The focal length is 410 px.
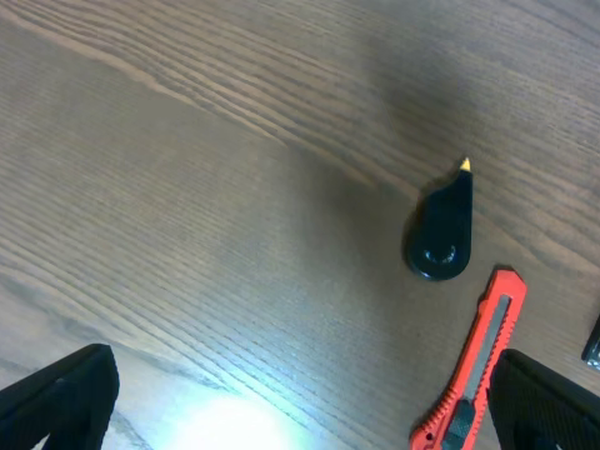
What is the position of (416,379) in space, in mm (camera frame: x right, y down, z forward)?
(83, 110, 289)

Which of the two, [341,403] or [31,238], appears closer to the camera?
[341,403]

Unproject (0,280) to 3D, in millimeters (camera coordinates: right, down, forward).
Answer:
(-233, 43, 313)

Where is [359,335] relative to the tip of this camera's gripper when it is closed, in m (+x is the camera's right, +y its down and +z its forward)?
(0.044, 0.047, 0.201)

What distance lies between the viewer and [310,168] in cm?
32.3

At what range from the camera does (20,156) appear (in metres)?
0.333

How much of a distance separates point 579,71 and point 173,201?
34.9cm

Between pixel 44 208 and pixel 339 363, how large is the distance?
0.857 ft

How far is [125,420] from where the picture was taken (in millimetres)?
289

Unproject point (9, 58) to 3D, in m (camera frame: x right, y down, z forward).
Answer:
(-0.255, -0.146, 0.352)

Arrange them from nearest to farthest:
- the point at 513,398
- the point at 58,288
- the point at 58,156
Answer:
the point at 513,398 → the point at 58,288 → the point at 58,156

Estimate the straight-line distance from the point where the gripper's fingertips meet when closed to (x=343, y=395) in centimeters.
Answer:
21.4

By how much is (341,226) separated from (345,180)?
0.037 m

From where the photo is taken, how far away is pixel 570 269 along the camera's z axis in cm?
30.1

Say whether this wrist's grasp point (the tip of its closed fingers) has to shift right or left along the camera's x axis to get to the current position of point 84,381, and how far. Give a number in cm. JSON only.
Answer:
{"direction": "left", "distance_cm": 4.4}

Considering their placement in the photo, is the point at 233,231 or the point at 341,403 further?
the point at 233,231

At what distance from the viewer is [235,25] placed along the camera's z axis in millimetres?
352

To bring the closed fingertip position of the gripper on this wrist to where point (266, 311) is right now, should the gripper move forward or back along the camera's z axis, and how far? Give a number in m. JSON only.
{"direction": "forward", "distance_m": 0.206}

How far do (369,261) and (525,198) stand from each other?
0.433 ft

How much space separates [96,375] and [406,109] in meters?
0.303

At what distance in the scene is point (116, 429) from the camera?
288 mm

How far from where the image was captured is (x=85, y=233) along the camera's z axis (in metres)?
0.318

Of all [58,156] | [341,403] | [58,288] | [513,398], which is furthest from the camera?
[58,156]

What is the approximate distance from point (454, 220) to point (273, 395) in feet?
0.594

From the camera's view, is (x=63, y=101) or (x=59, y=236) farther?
(x=63, y=101)

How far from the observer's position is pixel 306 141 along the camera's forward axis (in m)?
0.328

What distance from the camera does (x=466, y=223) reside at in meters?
0.295
